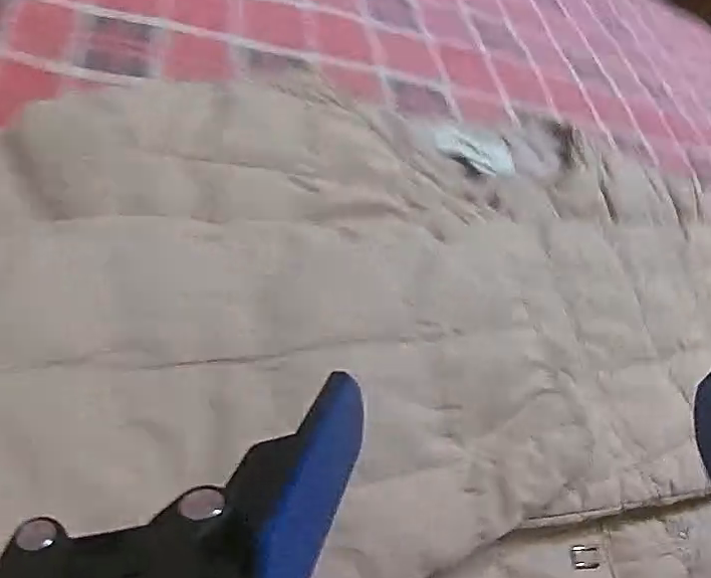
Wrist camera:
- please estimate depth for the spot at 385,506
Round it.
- about 22 centimeters
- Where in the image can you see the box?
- box not visible
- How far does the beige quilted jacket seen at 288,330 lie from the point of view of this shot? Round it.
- about 25 centimeters
